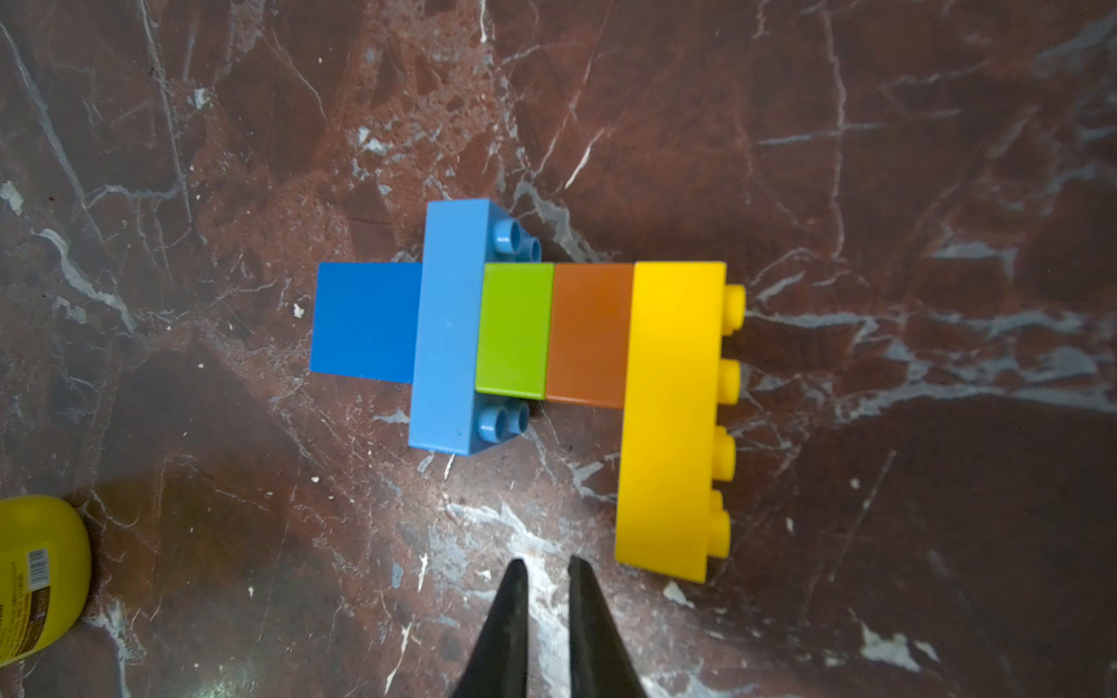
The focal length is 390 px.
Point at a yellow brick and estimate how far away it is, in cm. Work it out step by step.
Position in the image: (672, 519)
Edges: (624, 416), (715, 422)
Apparent size = √((715 − 624)² + (422 − 416)²) = 91 px
Actual size ≈ 1.9 cm
Depth = focal length × actual size / apparent size = 390 × 1.9 / 91 = 8.1 cm
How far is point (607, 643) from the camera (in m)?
0.068
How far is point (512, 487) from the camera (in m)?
0.131
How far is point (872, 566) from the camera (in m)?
0.098
